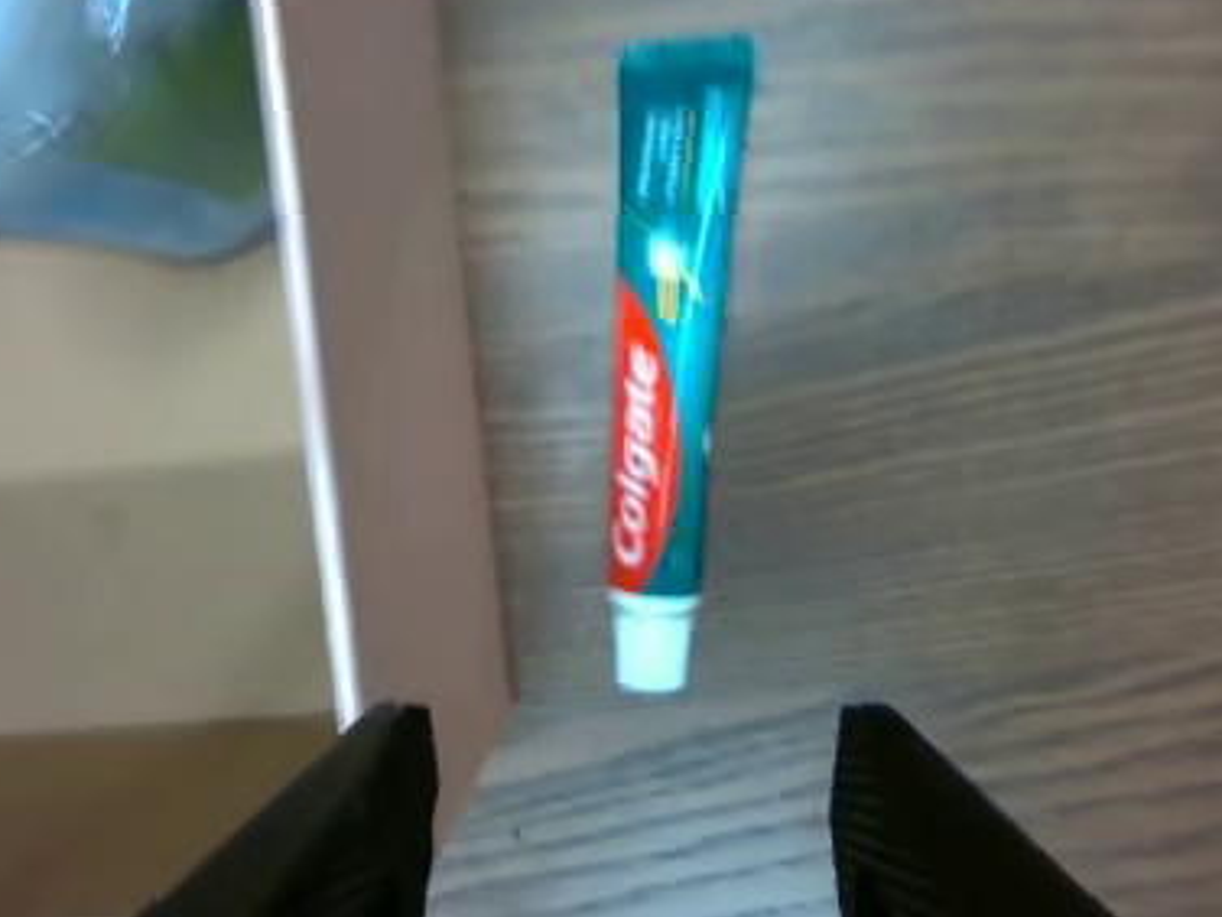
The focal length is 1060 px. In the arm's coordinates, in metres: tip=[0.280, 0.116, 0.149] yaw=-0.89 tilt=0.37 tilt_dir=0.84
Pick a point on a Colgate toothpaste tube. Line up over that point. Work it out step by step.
Colgate toothpaste tube: at (677, 356)
Going straight down, the gripper lands at: (658, 492)
Gap right in the picture ≈ 0.005 m
Gap up in the picture ≈ 0.031 m
Picture right, in the arm's axes = (cos(yaw), sin(yaw)) = (cos(-0.89), sin(-0.89)) = (0.629, -0.777)
Picture up, in the arm's axes = (-sin(yaw), cos(yaw)) = (0.777, 0.629)
Move = gap right × picture right + gap up × picture up = 0.005 × (0.629, -0.777) + 0.031 × (0.777, 0.629) = (0.027, 0.016) m
Target = tip + move = (0.280, 0.116) + (0.027, 0.016) = (0.307, 0.132) m
Length of the move = √(0.027² + 0.016²) = 0.031 m
Lined up to begin with (within 0.02 m)? 0.031 ≥ 0.02, so no
